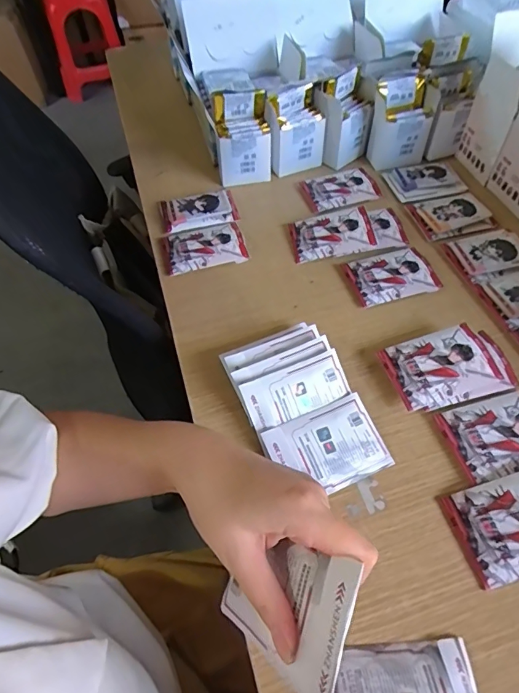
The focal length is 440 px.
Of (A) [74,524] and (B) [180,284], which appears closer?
(B) [180,284]

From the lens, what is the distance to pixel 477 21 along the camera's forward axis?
81.6 centimetres

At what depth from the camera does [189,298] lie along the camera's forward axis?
54.6 cm

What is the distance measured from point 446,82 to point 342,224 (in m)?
0.300

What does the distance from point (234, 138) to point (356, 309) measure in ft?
1.005

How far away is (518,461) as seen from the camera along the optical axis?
397 millimetres

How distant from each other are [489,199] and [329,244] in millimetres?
288

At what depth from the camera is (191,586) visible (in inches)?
19.76

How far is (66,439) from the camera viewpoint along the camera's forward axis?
1.109ft

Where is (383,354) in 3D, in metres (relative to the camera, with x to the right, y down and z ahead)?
(0.130, 0.008, 0.463)

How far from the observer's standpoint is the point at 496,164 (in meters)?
0.629

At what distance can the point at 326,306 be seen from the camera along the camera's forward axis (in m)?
0.530

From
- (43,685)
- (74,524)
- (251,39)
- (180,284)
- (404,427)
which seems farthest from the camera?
(74,524)

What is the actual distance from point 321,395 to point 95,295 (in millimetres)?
245

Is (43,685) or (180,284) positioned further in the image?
(180,284)

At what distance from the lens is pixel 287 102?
2.112 ft

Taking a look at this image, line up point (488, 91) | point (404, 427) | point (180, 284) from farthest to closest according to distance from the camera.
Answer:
point (488, 91), point (180, 284), point (404, 427)

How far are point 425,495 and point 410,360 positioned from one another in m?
0.133

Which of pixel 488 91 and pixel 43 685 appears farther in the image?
pixel 488 91

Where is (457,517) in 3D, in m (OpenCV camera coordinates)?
(0.168, 0.145, 0.374)

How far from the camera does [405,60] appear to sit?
0.675 m

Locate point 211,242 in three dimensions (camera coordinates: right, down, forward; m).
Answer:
(-0.064, -0.139, 0.590)

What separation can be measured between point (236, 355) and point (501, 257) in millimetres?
361
